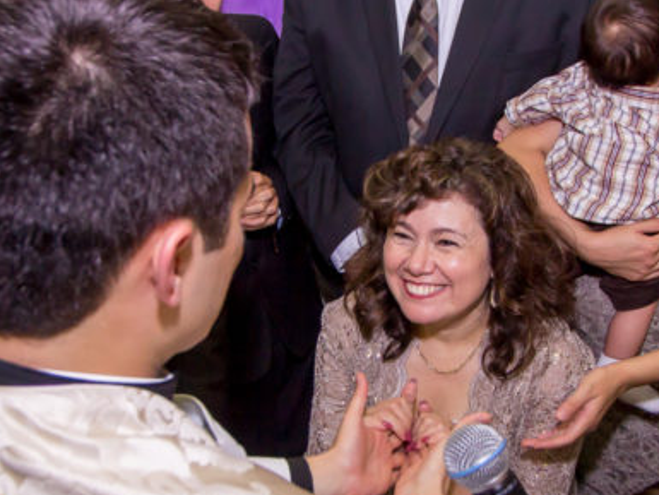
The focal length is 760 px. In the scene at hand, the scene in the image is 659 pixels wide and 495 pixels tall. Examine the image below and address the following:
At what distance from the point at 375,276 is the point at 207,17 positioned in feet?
3.63

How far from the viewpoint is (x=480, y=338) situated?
200cm

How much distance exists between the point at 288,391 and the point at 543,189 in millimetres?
1151

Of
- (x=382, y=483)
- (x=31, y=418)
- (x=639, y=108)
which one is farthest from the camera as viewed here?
(x=639, y=108)

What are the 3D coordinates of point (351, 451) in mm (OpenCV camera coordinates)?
(54, 428, 1571)

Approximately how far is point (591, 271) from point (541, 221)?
15.4 inches

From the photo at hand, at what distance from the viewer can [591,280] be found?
7.13 feet

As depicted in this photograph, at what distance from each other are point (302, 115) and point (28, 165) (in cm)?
164

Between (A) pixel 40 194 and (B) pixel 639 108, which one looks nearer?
(A) pixel 40 194

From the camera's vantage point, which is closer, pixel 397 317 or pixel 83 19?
pixel 83 19

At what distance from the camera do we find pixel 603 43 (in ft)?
6.48

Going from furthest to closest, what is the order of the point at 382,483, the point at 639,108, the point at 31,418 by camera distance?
the point at 639,108 > the point at 382,483 > the point at 31,418

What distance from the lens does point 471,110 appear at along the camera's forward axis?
2.27m

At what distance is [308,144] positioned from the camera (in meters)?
2.47

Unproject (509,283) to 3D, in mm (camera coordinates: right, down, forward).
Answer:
(468, 94, 1904)

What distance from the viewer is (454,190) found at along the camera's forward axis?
1864 mm

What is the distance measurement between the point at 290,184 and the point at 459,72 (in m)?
0.64

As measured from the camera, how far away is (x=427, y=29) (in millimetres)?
2342

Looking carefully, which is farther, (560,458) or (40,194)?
(560,458)

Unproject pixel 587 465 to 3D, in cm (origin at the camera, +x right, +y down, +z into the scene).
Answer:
(83, 69, 230)

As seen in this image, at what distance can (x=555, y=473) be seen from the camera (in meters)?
1.87

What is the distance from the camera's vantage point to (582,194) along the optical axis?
200cm

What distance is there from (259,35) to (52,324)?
1.81 m
